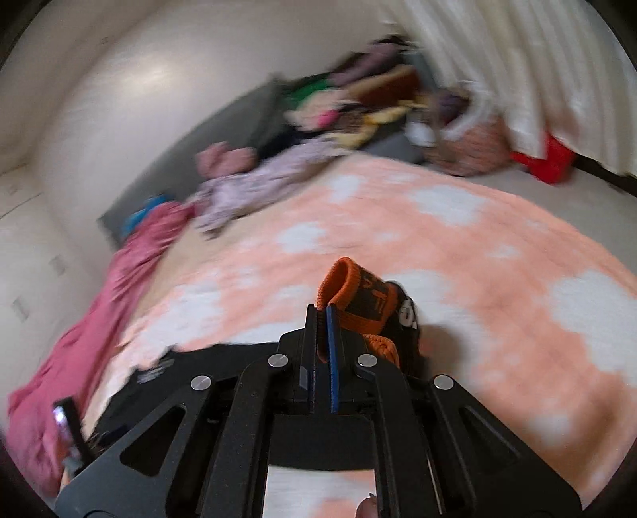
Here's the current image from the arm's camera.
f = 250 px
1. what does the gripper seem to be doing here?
it looks like it's picking up or moving clothing on a bed.
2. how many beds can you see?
there's one bed in view.
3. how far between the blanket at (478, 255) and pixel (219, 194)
100.0 centimeters
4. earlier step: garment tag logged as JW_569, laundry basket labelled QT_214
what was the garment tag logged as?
JW_569
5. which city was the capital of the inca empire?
cusco
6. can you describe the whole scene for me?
it's a bedroom seen through a wide, curved lens, with a bed covered in a patterned blanket and a heap of clothes near the headboard. a black gripper is in front, by an orange and black piece of fabric. pale curtains hang at the back right, with bags and something red on the floor near them.
